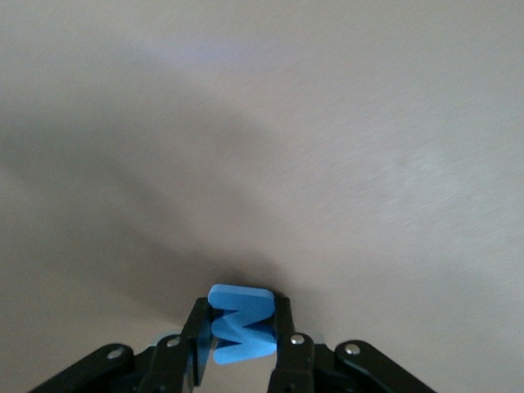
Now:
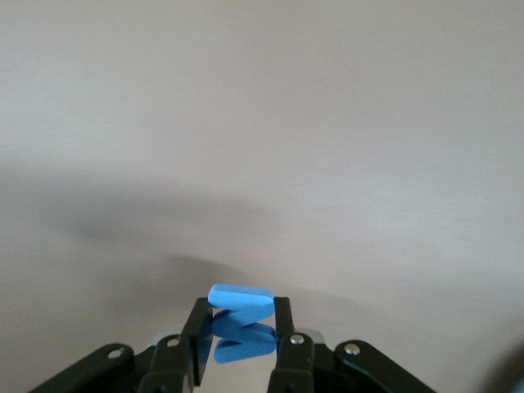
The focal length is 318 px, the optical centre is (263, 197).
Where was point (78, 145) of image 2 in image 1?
out of view
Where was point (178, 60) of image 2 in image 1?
out of view
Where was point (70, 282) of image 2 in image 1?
[486, 60]
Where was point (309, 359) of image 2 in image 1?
on the gripper
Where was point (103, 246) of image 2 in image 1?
out of view
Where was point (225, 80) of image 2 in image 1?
out of view
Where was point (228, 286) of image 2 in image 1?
moved
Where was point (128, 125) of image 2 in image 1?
out of view
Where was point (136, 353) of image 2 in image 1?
on the gripper
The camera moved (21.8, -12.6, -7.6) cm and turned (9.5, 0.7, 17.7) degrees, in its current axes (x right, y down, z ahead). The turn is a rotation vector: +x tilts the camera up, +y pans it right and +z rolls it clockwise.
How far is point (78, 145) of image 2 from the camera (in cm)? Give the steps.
In image 1: out of view, so can't triangulate
Depth by eye ~ 23.2 cm
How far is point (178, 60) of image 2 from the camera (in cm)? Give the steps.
In image 1: out of view, so can't triangulate
Depth by eye ~ 23.4 cm
